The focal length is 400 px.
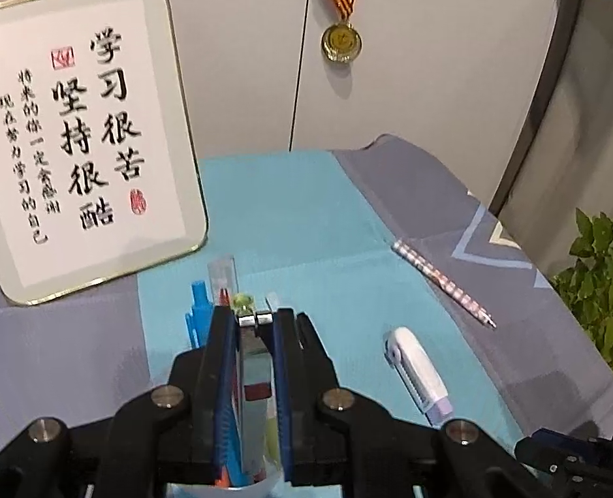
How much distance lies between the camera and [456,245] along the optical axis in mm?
412

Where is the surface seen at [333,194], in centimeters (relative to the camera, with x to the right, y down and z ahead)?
(3.1, -6.0, 44.6)

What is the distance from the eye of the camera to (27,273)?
0.858 ft

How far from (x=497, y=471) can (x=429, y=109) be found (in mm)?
738

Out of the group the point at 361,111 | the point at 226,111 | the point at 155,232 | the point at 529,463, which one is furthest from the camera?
the point at 361,111

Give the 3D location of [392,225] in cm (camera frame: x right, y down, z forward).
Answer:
(9.2, -2.4, 42.1)

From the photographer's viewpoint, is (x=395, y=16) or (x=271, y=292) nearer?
(x=271, y=292)

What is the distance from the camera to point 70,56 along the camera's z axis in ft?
0.782

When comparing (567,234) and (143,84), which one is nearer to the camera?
(143,84)

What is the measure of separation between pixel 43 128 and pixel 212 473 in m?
0.284

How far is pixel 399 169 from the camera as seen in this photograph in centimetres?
51.1

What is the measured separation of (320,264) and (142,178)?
17.3cm

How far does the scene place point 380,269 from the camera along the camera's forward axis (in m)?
0.370

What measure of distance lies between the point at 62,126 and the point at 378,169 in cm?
37.5

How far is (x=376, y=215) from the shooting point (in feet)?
1.410

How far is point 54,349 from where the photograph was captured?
0.822 ft

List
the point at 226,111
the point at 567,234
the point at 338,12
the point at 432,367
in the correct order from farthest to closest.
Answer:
the point at 567,234
the point at 226,111
the point at 338,12
the point at 432,367

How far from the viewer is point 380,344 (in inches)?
12.22

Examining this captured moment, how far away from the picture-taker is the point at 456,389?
0.288 meters

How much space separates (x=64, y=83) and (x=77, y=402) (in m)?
0.235

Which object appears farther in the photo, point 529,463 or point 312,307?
point 312,307

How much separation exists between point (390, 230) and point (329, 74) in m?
0.331

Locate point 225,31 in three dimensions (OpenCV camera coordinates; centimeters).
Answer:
(-11.2, -31.8, 51.5)
